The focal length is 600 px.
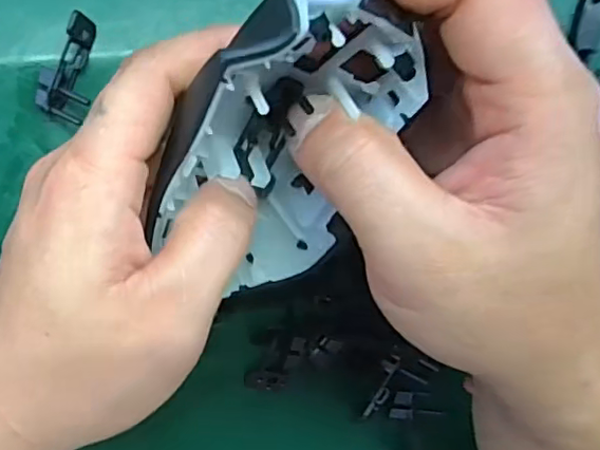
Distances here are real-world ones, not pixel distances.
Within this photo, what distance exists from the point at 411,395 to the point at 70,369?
0.198 meters

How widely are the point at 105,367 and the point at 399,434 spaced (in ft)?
0.657

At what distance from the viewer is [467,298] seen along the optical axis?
187 mm

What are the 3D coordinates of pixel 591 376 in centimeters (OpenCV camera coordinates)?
(8.9, 5.0, 21.3)

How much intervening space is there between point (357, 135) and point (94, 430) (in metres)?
0.122

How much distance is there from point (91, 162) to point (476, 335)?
0.413ft

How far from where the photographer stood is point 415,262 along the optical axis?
0.600 ft

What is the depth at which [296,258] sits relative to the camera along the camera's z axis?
0.764 feet

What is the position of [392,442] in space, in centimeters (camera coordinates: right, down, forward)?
(4.5, 11.5, 32.2)

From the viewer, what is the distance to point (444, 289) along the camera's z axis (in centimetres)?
18.5

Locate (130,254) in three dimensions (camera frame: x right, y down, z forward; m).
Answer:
(-0.052, 0.009, 0.176)

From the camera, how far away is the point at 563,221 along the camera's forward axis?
186 mm

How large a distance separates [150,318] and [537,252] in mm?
110

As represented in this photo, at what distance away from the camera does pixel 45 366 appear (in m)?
0.161

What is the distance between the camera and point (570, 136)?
182 millimetres

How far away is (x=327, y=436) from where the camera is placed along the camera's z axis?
32.1cm

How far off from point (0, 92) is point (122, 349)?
15.1cm

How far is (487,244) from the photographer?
0.185 meters
